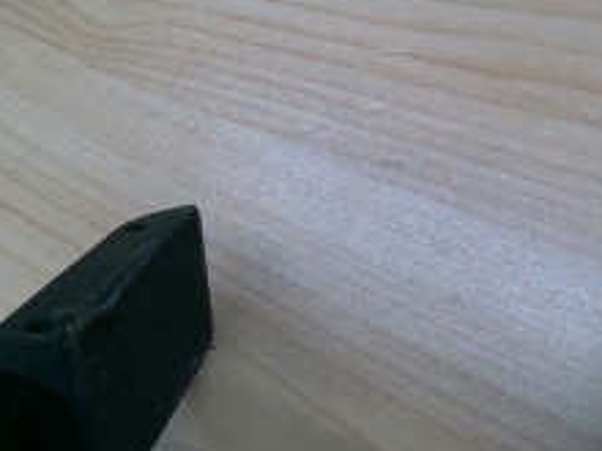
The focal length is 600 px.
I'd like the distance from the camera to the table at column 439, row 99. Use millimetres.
119
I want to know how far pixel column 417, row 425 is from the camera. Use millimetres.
92
